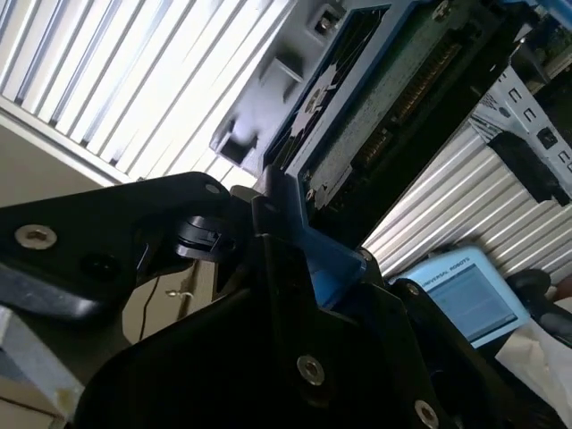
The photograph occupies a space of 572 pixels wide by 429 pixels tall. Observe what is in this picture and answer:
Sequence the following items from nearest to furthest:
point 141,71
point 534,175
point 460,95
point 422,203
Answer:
1. point 460,95
2. point 534,175
3. point 141,71
4. point 422,203

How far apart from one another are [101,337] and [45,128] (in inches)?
18.47

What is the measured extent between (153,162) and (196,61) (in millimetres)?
141

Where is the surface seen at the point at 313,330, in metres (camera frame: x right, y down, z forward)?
(0.006, 0.025, 0.074)

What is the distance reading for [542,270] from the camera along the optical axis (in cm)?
57.4

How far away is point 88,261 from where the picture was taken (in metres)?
0.068

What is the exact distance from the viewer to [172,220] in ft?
0.312

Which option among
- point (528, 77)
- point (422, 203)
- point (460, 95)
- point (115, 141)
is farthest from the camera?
point (422, 203)

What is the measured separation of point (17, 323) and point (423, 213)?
20.13 inches

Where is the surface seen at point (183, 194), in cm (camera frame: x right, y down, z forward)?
(-2.8, -0.5, 9.9)

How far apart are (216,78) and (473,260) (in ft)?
1.428

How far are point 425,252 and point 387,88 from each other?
47.5cm

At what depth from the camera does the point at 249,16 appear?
37.5cm

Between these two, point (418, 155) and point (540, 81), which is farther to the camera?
point (540, 81)

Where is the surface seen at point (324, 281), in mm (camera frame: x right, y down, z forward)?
(13, 23, 120)

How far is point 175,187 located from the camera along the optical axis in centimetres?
10.0

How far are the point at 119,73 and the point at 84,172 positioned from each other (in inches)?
5.61

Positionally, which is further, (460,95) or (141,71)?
(141,71)

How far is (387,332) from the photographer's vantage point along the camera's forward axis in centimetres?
8.5

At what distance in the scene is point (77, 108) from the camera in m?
0.421

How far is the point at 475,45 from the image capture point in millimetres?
106

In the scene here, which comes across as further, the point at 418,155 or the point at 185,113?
the point at 185,113

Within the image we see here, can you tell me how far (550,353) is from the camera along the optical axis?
71.4 centimetres
